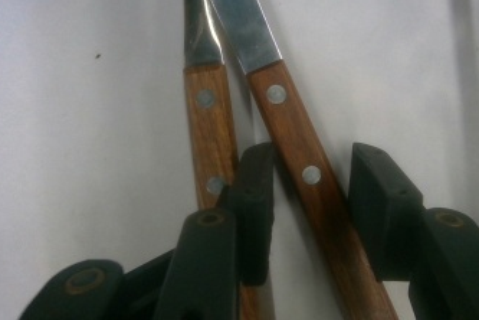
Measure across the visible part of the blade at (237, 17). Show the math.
True size ≈ 1.3 cm
Endpoints: (221, 25), (259, 7)
Size in pixels = √((259 - 221)² + (25 - 7)²) = 42 px
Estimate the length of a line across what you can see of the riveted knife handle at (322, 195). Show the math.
True size ≈ 1.3 cm
Endpoints: (304, 204), (340, 187)
Size in pixels = √((340 - 304)² + (204 - 187)²) = 40 px
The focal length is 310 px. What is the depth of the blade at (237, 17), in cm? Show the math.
Distance = focal length · true size / size in pixels = 310 · 1.3 / 42 = 9.6 cm
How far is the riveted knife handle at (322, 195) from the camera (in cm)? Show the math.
Distance = focal length · true size / size in pixels = 310 · 1.3 / 40 = 10.1 cm
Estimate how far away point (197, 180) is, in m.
0.096
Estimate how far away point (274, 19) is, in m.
0.109
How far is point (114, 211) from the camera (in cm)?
10.8
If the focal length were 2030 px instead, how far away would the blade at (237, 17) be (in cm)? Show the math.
Distance = focal length · true size / size in pixels = 2030 · 1.3 / 42 = 62.8 cm
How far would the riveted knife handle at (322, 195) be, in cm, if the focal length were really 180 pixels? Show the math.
Distance = focal length · true size / size in pixels = 180 · 1.3 / 40 = 5.8 cm
